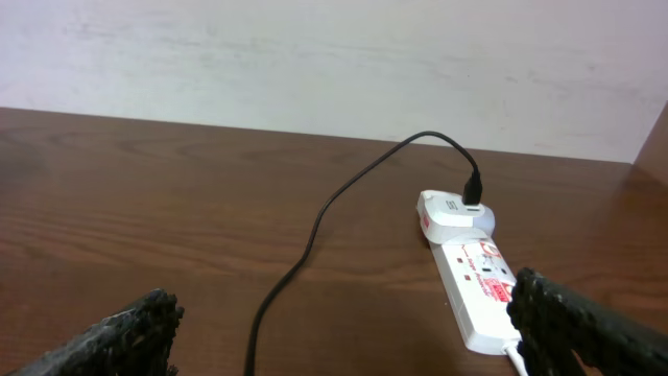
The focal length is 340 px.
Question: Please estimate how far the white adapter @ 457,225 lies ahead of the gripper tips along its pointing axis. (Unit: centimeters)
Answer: 21.6 cm

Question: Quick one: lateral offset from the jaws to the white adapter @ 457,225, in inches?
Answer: 4.9 in to the right

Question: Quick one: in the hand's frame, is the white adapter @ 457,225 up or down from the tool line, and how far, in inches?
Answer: 4.0 in down

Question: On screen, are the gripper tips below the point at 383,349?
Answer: no

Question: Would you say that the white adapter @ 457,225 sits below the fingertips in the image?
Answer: no

